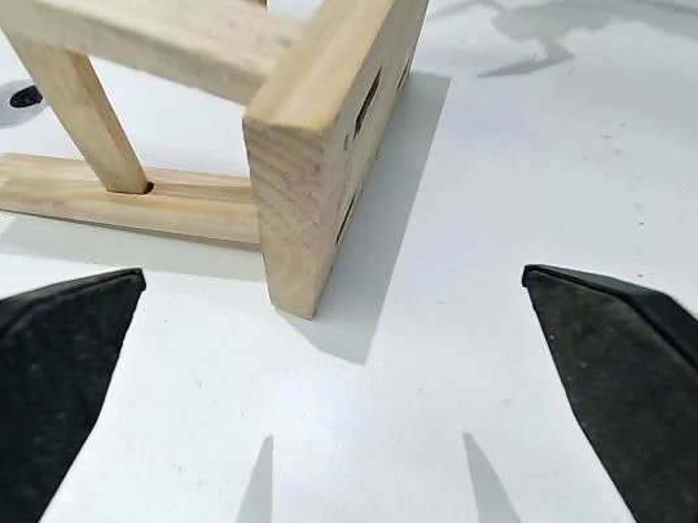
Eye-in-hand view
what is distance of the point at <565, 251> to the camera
22.3 centimeters
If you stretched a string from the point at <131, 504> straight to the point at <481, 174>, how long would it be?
25.7 centimeters
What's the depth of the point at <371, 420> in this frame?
17.7 centimeters
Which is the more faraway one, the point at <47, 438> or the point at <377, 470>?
the point at <377, 470>
